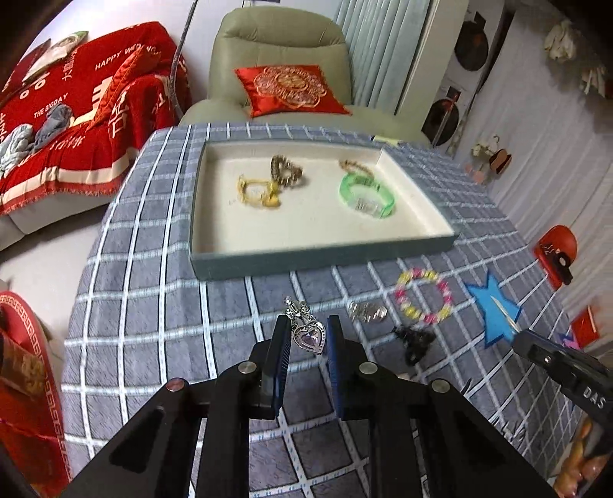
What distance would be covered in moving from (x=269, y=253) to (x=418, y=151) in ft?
1.739

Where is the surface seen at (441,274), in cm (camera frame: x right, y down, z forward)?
(15.4, 1.4, 24.5)

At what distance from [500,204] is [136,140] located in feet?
8.890

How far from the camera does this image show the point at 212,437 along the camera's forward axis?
46 mm

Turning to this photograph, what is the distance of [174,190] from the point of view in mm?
247

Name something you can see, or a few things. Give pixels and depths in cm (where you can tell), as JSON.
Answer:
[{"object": "heart pendant", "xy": [308, 336], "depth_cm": 12.7}, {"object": "tray", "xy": [318, 258], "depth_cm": 19.8}, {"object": "worktop", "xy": [153, 326], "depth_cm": 15.2}, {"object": "beaded bracelet", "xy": [422, 301]}]

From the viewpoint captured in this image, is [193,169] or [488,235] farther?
[488,235]

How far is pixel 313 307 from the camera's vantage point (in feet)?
0.624

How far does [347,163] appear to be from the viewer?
34.9cm

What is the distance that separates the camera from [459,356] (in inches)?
7.14

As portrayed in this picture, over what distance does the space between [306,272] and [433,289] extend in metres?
0.138

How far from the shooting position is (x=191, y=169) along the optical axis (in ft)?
0.917

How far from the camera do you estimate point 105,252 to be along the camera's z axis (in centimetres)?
17.2

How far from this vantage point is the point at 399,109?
1068 mm

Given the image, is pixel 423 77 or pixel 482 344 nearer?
pixel 482 344

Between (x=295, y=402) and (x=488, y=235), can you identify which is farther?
(x=488, y=235)

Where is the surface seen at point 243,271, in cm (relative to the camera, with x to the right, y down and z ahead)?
(-5.3, 0.7, 18.5)

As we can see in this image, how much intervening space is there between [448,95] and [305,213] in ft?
6.621
